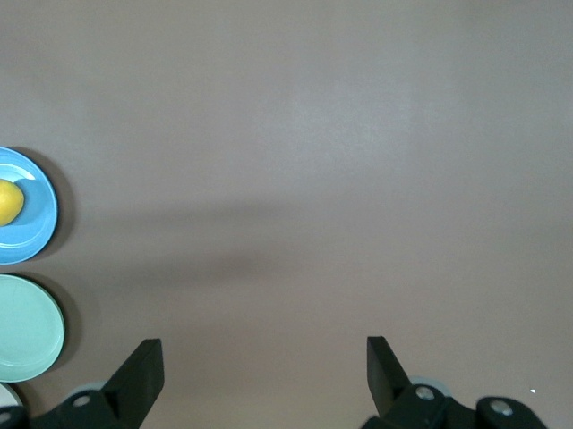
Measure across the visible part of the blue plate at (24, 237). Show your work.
Actual size ≈ 16.7 cm
Edges: (28, 159), (28, 258)
Apparent size = 258 - 159 = 99 px
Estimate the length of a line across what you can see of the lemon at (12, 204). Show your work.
Actual size ≈ 6.1 cm
Edges: (12, 182), (12, 221)
Apparent size = 221 - 182 = 39 px
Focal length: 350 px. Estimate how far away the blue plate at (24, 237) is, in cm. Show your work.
Depth = focal length · actual size / apparent size = 350 · 16.7 / 99 = 59.0 cm
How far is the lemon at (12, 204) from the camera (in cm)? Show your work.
Depth = focal length · actual size / apparent size = 350 · 6.1 / 39 = 54.7 cm
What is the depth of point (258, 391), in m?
0.640
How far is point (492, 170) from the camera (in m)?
0.584
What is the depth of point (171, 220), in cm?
59.5
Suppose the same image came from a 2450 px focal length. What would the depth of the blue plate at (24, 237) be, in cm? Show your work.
Depth = focal length · actual size / apparent size = 2450 · 16.7 / 99 = 413.3 cm
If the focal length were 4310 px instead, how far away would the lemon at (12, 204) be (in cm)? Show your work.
Depth = focal length · actual size / apparent size = 4310 · 6.1 / 39 = 674.1 cm
